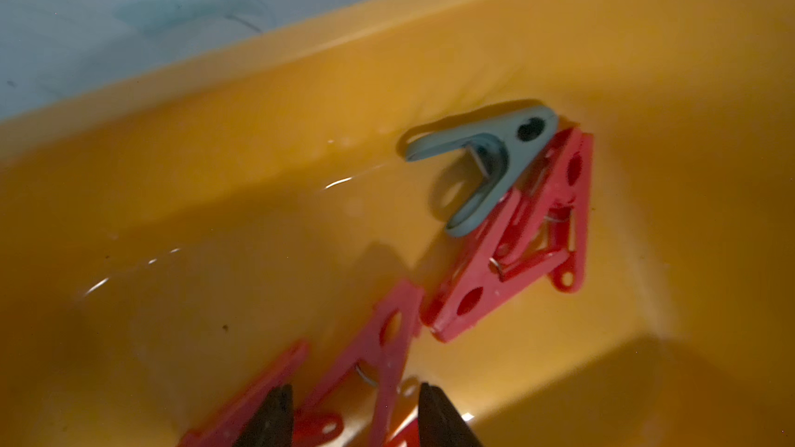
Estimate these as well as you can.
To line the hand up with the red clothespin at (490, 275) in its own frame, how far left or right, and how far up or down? right: 1.8 in / up: 0.8 in
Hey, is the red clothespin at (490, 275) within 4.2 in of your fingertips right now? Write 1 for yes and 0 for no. 1
